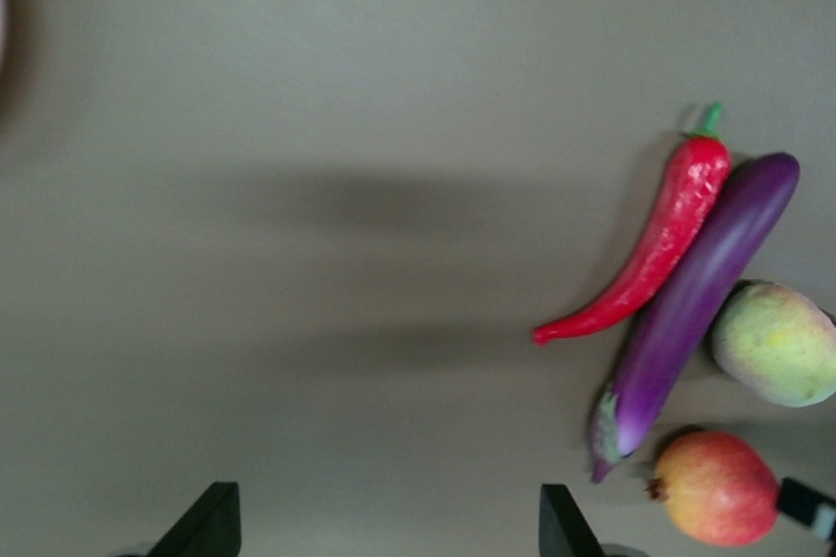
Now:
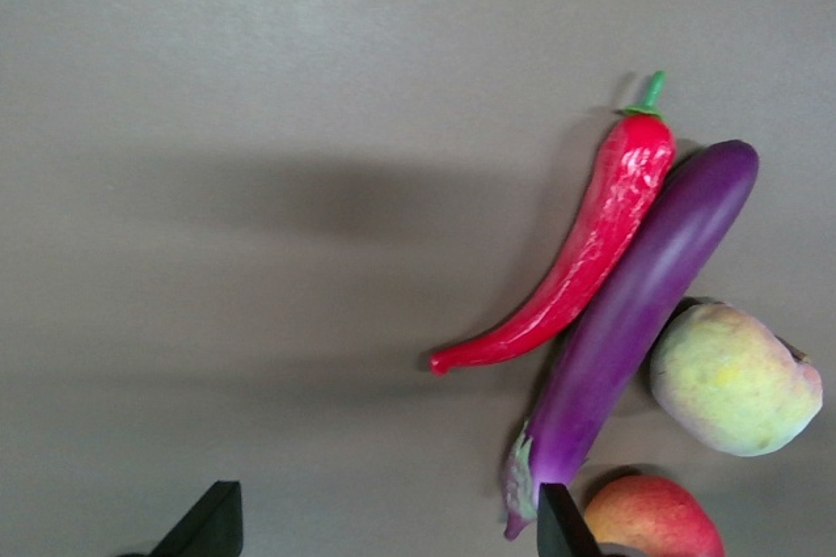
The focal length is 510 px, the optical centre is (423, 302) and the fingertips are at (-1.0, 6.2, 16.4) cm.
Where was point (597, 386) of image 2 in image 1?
[670, 351]
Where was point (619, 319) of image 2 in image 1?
[687, 297]
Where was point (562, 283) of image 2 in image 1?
[640, 270]
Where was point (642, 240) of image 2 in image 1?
[705, 234]
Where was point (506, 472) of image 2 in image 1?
[593, 425]
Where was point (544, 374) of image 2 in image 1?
[625, 343]
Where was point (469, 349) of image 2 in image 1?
[564, 324]
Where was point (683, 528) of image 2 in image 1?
[743, 469]
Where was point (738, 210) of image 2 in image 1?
[783, 208]
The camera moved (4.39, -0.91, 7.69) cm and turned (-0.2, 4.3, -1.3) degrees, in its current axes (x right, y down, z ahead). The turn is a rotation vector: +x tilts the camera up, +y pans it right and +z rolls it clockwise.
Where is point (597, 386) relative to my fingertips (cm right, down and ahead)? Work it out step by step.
In image 1: (670, 351)
Lens distortion: small
Corrected for the turn = (670, 351) rotated by (0.2, -4.3, 1.3) degrees = (623, 353)
Parallax in y = 353 - 386 = -33 px
Pixels from centre = 353 - 302 = 51 px
Depth = (focal length * move down - pixels from centre * move ahead) / parallax = (510 * (-0.91) - 51 * 7.69) / (-33) = (-464.1 - 392.19) / (-33) = -856.29 / (-33) = 25.9 cm
Right of the camera = (x - centre x) * depth / focal length = (597 - 423) * 25.9 / 510 = 8.8 cm
Down from the camera = (y - centre y) * depth / focal length = (386 - 302) * 25.9 / 510 = 4.3 cm
Offset = (right, down, depth) - fingertips = (8.8, 4.3, 25.9) - (-1.0, 6.2, 16.4) = (9.8, -1.9, 9.5) cm
Would closing now pinch that exact spot? no
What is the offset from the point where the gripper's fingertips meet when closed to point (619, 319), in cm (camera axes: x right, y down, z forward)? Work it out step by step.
In image 1: (687, 297)
Lens distortion: small, but the point shifts too little to triangulate reliably
Depth: about 24.1 cm
Right of the camera = (x - centre x) * depth / focal length = (619 - 423) * 24.1 / 510 = 9.3 cm
Down from the camera = (y - centre y) * depth / focal length = (319 - 302) * 24.1 / 510 = 0.8 cm
Offset = (right, down, depth) - fingertips = (9.3, 0.8, 24.1) - (-1.0, 6.2, 16.4) = (10.3, -5.4, 7.7) cm
Would closing now pinch that exact spot? no
